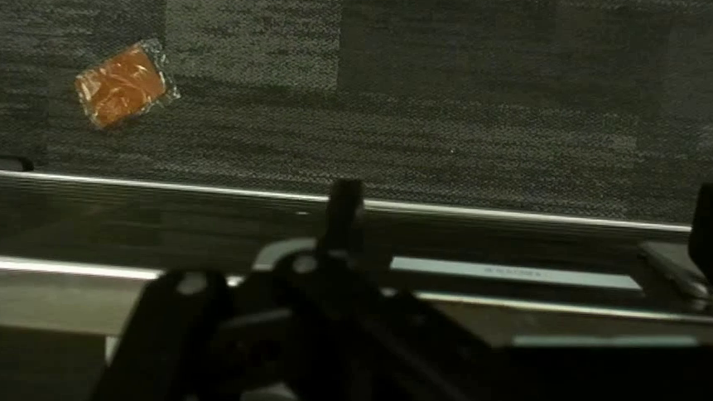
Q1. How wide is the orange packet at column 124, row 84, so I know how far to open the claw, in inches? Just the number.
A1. 4.3

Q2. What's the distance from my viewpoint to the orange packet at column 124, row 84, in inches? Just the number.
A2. 40.4

